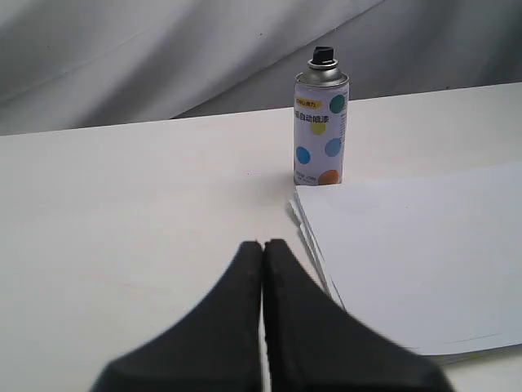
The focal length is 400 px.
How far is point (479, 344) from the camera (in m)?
0.292
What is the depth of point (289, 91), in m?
0.994
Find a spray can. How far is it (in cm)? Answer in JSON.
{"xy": [320, 129], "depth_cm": 43.5}
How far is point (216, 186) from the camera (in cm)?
49.7
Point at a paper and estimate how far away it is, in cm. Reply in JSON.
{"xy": [416, 254], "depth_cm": 37.3}
